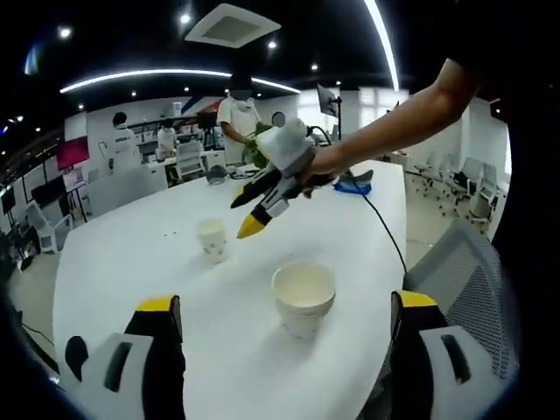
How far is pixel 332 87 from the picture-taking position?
496.3 cm

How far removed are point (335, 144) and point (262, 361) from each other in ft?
1.158

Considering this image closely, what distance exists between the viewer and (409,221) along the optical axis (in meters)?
2.183

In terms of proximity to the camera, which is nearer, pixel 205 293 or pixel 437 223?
pixel 205 293

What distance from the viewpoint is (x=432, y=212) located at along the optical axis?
241.1 centimetres

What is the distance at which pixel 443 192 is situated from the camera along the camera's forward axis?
2985 mm

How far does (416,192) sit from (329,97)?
286.0 cm

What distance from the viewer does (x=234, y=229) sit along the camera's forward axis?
53.0 cm

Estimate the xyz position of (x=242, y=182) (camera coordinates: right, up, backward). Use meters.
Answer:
(-0.229, 0.149, -1.003)

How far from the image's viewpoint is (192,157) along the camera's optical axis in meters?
2.863

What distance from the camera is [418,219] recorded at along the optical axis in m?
2.236

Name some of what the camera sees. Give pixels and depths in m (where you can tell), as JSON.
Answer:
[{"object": "black cable", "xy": [388, 231]}, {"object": "grey mesh chair", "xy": [468, 284]}, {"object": "white table", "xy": [131, 254], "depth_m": 0.390}]

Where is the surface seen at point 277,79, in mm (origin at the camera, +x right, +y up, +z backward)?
(-190, 3874, -4531)

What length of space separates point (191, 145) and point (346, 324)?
335.7cm

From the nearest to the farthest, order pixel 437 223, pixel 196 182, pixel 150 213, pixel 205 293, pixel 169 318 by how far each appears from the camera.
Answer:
pixel 169 318 < pixel 205 293 < pixel 150 213 < pixel 196 182 < pixel 437 223

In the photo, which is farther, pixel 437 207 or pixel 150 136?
pixel 150 136

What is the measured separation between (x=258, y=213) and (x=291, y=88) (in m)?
6.342

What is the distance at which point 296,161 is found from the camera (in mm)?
269
